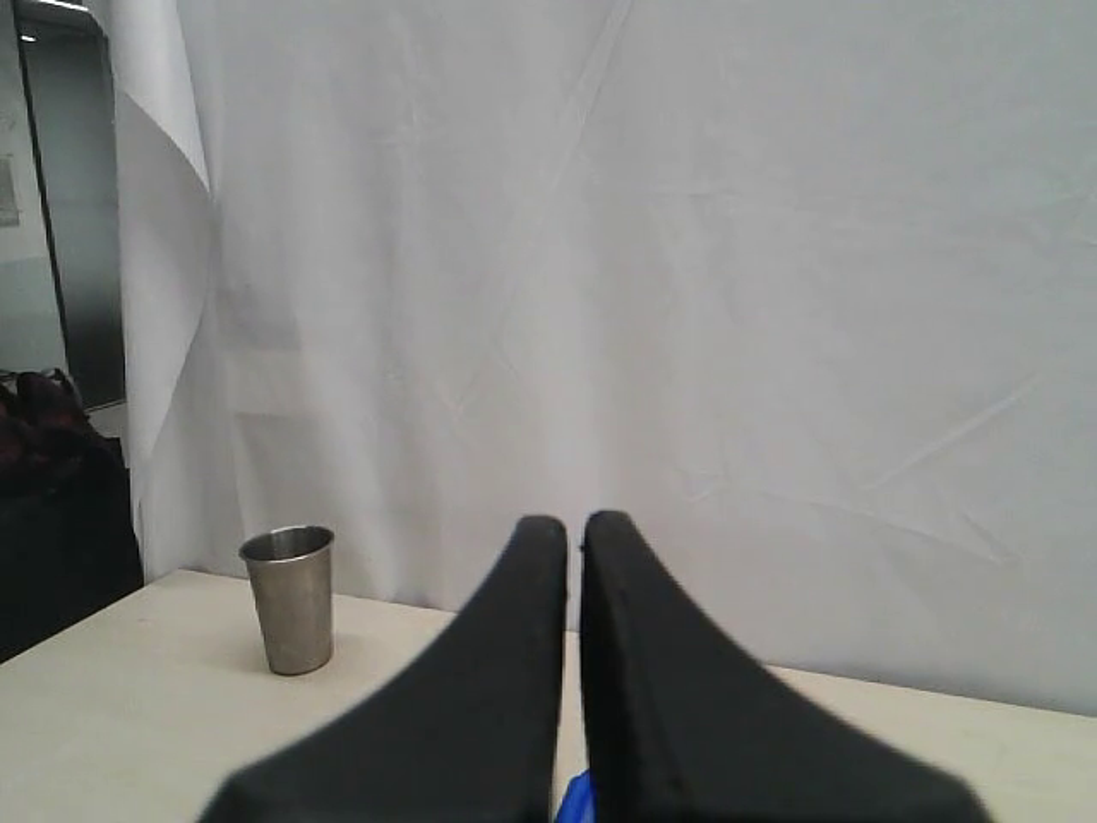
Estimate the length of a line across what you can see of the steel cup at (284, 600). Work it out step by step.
True span ≈ 7.1 cm
Edge pixels: (256, 600), (331, 600)
Span in the image = 331 − 256 = 75 px
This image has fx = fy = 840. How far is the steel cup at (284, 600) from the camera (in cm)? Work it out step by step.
Depth = focal length × true span ÷ span in the image = 840 × 7.1 ÷ 75 = 79.5 cm
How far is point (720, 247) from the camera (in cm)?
76.1
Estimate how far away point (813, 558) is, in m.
0.785
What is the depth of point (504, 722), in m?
0.065
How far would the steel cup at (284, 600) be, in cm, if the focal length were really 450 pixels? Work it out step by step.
Depth = focal length × true span ÷ span in the image = 450 × 7.1 ÷ 75 = 42.6 cm
